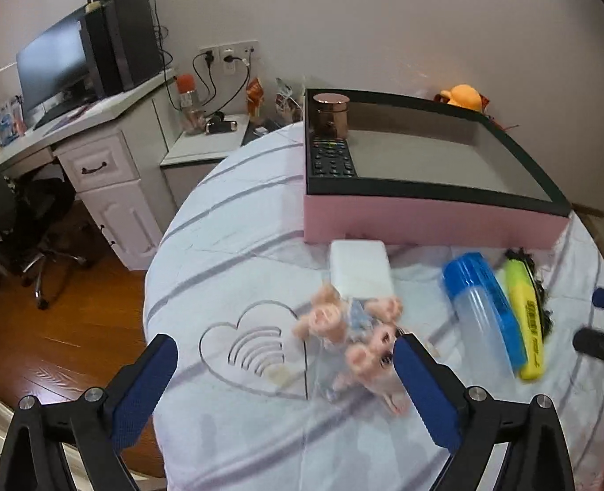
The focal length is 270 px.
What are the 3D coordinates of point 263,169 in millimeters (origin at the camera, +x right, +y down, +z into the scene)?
(-40, -81, 281)

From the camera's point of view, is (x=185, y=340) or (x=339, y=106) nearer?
(x=185, y=340)

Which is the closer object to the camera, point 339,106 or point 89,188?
point 339,106

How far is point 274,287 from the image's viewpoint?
0.592ft

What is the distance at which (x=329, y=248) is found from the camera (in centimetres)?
20.9

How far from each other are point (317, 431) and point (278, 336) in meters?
0.061

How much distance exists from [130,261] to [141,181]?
1.451 feet

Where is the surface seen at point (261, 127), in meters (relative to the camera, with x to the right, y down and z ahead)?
(-0.163, -0.495, 1.057)

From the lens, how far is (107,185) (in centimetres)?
72.0

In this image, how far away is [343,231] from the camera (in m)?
0.204

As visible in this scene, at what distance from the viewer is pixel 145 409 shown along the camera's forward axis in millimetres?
69

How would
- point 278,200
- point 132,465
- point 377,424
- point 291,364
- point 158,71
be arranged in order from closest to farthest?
point 377,424, point 291,364, point 278,200, point 132,465, point 158,71

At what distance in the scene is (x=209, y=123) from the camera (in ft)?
3.171

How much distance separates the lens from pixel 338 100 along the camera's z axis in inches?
11.75

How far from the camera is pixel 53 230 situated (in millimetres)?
1101

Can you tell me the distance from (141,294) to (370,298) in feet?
3.613

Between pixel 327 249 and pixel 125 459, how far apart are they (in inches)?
37.97

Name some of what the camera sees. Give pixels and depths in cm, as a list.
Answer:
- tabletop (245,446): 11.2 cm
